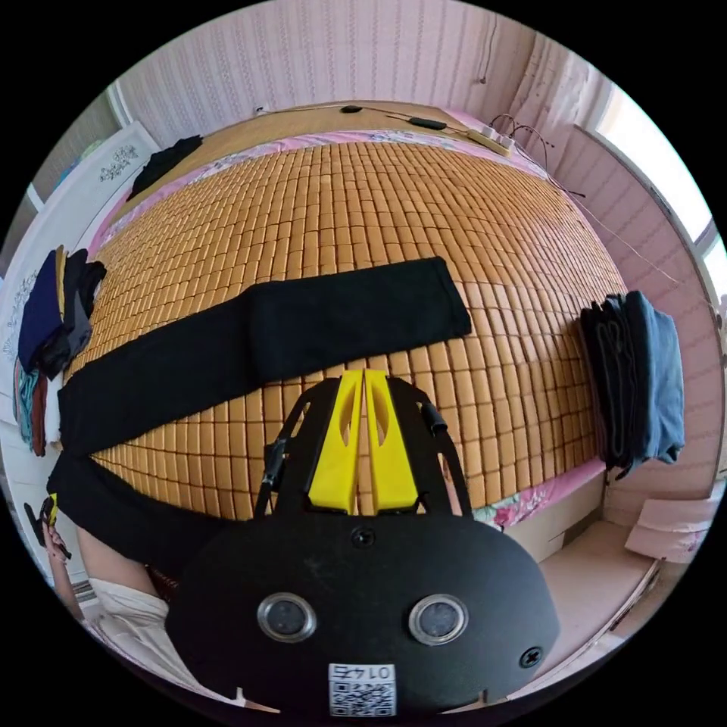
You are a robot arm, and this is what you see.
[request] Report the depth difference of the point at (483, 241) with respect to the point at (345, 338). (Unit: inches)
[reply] Around 2.4 inches deeper.
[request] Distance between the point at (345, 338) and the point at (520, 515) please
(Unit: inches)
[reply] I get 13.5 inches.
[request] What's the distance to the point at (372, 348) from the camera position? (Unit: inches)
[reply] Depth: 9.4 inches.
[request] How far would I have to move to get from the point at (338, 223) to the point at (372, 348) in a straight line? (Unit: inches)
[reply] Best guess: 9.2 inches.
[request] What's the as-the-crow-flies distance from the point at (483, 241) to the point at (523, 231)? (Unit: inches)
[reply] It comes to 5.8 inches.
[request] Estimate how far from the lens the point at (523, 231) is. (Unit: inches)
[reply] It's about 12.5 inches away.
